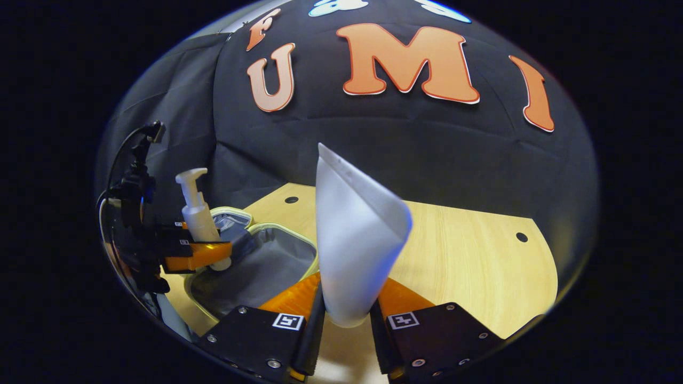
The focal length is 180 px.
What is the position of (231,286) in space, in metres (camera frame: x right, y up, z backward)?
(-0.247, -0.225, -0.271)

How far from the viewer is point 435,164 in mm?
437

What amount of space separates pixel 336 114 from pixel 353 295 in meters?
0.501

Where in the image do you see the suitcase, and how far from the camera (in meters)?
(261,266), 0.332 meters

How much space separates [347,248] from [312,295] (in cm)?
5.5

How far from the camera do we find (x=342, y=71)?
1.177ft

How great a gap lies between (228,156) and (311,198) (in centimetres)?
50.3

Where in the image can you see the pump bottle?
(200, 218)

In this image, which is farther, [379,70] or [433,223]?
[433,223]

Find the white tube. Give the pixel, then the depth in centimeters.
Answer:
[357, 240], 8.2 centimeters

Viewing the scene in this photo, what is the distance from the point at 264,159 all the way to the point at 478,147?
2.604 feet

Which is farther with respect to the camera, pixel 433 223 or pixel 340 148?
pixel 340 148

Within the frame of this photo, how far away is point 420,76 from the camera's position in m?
0.289

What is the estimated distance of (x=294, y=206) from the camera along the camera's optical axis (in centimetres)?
59.0

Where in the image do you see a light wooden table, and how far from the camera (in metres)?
(469, 266), 0.287 metres

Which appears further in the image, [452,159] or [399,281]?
[452,159]

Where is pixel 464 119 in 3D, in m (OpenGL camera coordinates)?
(0.308, 0.221, -0.314)

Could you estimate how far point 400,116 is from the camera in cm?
38.9

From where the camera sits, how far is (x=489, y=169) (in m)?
0.361

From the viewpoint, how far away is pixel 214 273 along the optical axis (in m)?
0.290

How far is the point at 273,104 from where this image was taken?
501mm
